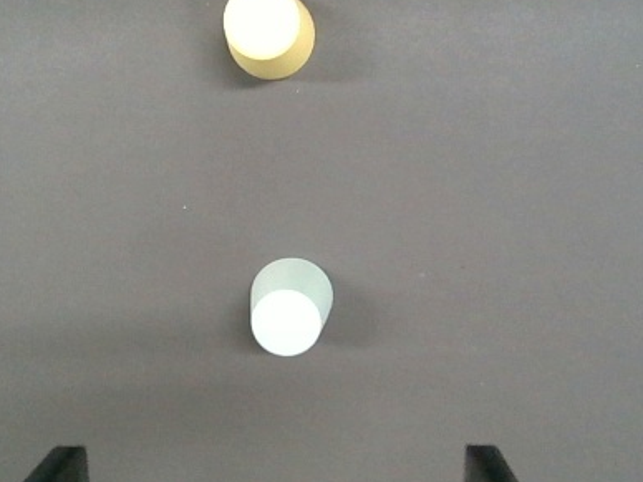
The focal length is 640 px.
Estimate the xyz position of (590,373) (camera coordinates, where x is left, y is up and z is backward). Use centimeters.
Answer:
(-25.4, -12.6, -61.0)

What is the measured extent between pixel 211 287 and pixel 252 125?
155 mm

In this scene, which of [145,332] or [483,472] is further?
[145,332]

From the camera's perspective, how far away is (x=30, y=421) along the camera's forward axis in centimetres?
62.6

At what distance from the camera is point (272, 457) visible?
0.631 m

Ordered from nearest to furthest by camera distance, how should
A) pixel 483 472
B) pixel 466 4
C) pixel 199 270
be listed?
pixel 483 472 < pixel 466 4 < pixel 199 270

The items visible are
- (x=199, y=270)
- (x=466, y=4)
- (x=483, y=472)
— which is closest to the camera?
(x=483, y=472)

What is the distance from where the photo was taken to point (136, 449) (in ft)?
2.068

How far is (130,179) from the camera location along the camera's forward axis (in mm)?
581

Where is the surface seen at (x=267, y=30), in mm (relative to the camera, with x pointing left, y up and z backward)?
(40, 154, -469)

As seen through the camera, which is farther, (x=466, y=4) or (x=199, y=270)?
(x=199, y=270)

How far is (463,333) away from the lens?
60.5 centimetres

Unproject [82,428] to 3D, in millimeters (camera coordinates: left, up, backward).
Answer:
(237, -186, -627)

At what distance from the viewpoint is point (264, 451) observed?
629 millimetres

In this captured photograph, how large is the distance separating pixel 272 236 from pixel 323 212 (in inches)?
2.04

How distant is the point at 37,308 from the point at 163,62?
0.862ft

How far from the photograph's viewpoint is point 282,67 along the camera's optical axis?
20.61 inches

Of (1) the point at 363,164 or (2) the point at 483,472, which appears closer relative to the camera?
(2) the point at 483,472

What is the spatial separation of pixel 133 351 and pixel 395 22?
38.8 centimetres

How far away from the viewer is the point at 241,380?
616 millimetres

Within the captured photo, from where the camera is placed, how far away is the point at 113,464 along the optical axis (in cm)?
63.4

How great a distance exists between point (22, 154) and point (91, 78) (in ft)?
0.316

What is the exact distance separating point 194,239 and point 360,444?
0.841ft
